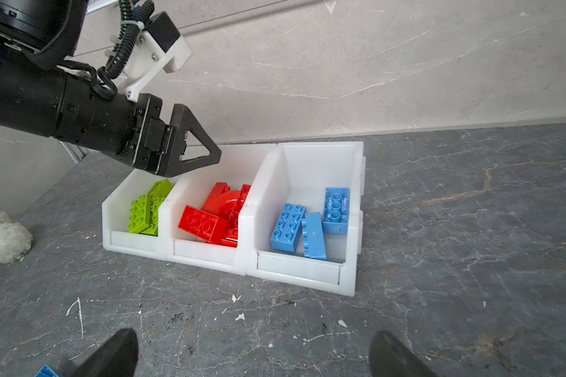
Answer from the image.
- Check whether the red studded plastic brick @ (206, 225) lies right of the TCP.
= Nope.
- Which would be closer to the fingertips, the pale blue lego @ (337, 194) or the lime green lego @ (140, 215)?
= pale blue lego
- Along the approach vector, what's the offset from the TCP to the red studded plastic brick @ (206, 225)? Give it in centimeters.
= 23.2
